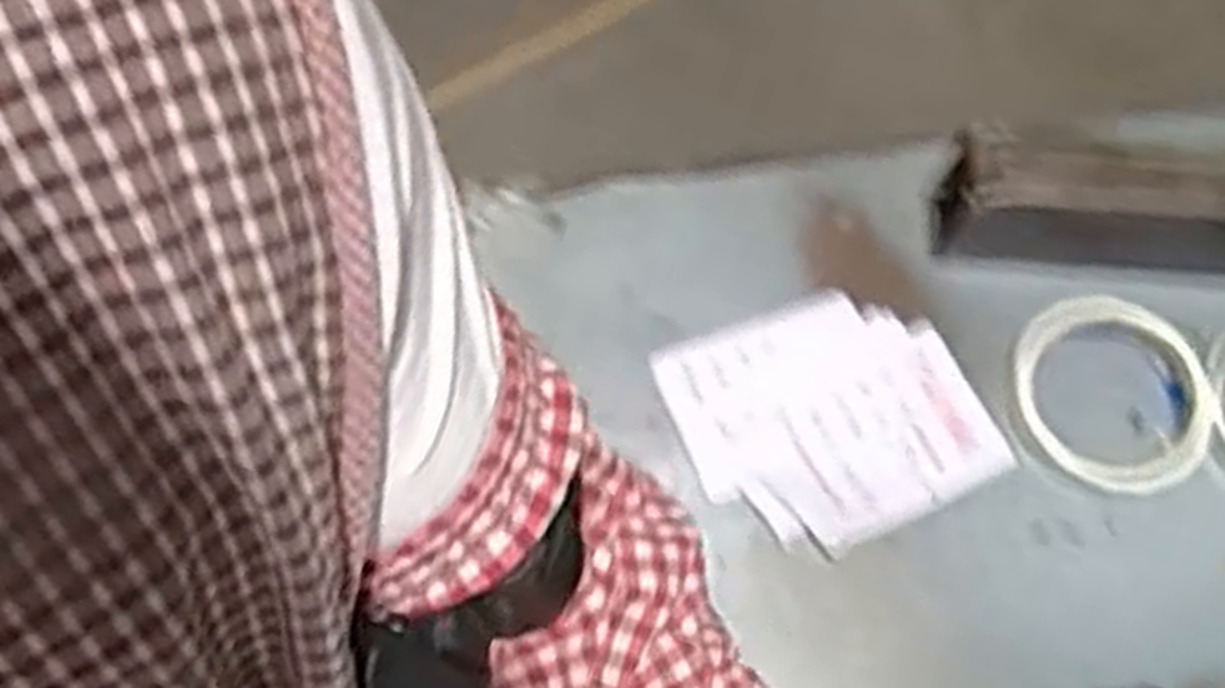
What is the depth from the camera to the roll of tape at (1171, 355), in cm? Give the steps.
Opposite edges: (1011, 397), (1217, 397)
Actual size across the view ~ 10.0 cm
Size in pixels = 1217 - 1011 = 206 px
Focal length ~ 1400 px
Depth = focal length * actual size / size in pixels = 1400 * 10.0 / 206 = 68.0 cm
